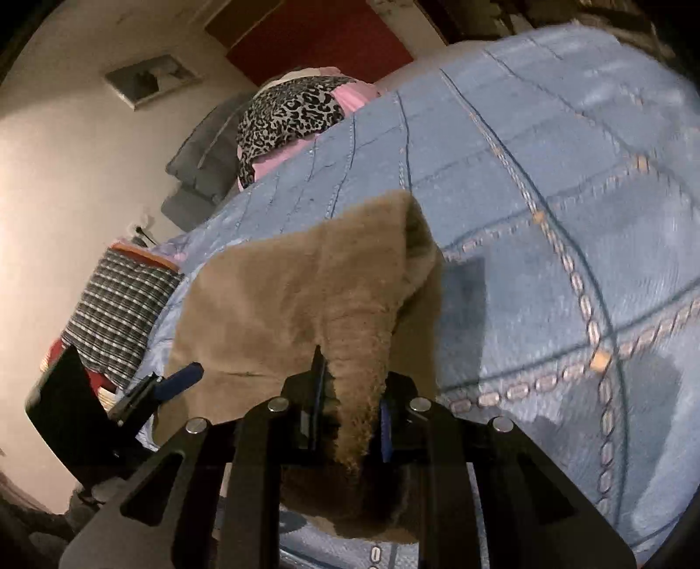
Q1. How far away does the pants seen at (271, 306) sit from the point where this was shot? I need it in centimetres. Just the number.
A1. 15.1

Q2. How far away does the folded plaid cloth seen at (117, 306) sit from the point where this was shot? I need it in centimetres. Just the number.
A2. 63.3

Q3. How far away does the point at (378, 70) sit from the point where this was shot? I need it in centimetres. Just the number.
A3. 247.8

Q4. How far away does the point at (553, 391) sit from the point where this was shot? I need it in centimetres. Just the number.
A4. 10.1

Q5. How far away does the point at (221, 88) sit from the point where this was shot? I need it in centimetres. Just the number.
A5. 210.7

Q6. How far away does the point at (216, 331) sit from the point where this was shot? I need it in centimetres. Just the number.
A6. 19.5

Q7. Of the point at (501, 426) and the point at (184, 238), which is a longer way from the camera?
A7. point at (184, 238)

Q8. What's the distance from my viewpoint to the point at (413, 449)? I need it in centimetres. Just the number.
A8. 6.1

